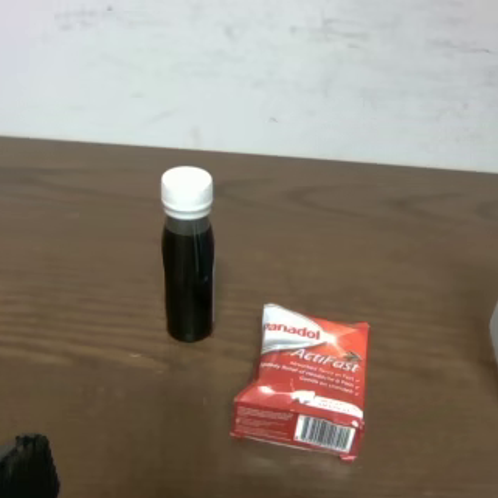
Q: What is the remaining forward travel for the fingers to reach the white cap at x=186, y=182 (cm)?
A: Approx. 21.3 centimeters.
Q: Left or right: where is the white cap at x=186, y=182 relative to the jaws?
A: Left, I think.
